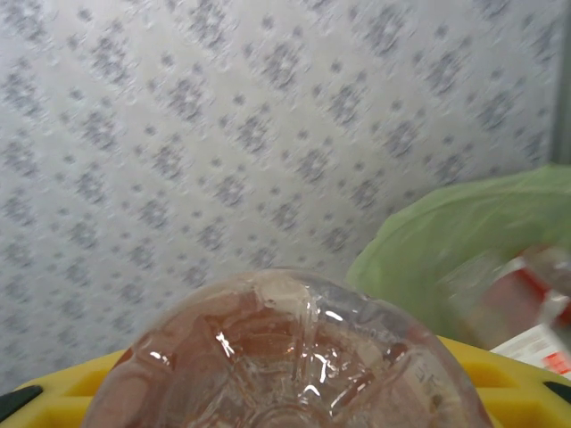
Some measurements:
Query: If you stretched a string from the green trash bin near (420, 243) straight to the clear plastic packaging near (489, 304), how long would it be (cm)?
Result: 8 centimetres
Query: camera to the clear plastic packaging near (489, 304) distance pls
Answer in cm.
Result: 32 centimetres
